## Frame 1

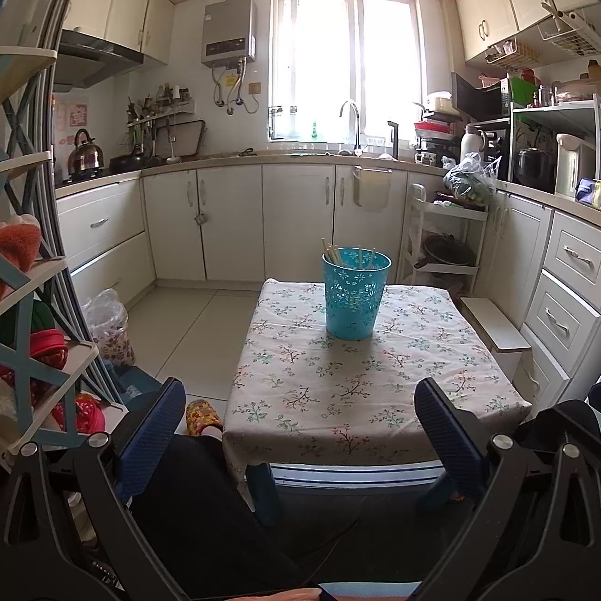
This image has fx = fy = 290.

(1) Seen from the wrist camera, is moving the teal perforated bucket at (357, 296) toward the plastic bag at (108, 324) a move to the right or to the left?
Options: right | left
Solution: left
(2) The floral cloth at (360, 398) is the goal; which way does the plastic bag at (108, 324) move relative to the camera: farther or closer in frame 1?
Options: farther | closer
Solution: closer
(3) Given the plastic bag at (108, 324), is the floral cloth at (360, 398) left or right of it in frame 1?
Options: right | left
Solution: right
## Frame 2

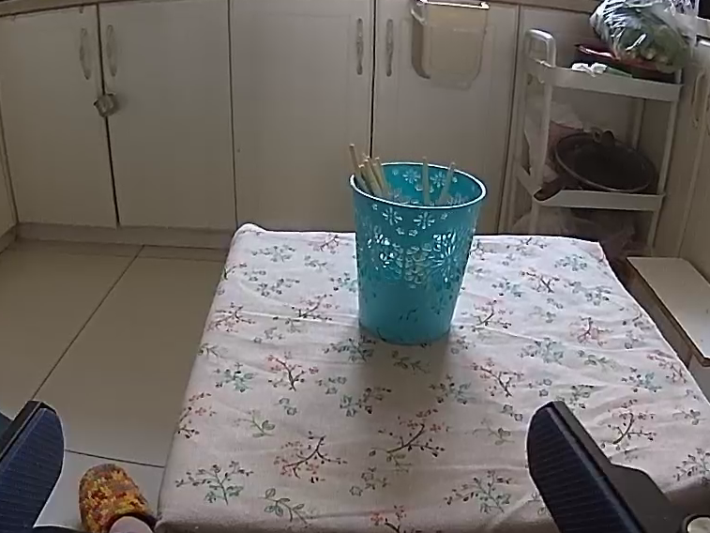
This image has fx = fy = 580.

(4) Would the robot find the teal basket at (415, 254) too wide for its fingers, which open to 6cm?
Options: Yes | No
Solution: Yes
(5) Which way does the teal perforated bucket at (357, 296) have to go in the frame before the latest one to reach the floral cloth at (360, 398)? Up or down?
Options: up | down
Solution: down
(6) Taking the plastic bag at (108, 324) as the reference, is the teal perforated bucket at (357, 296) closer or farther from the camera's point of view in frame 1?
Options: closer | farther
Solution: closer
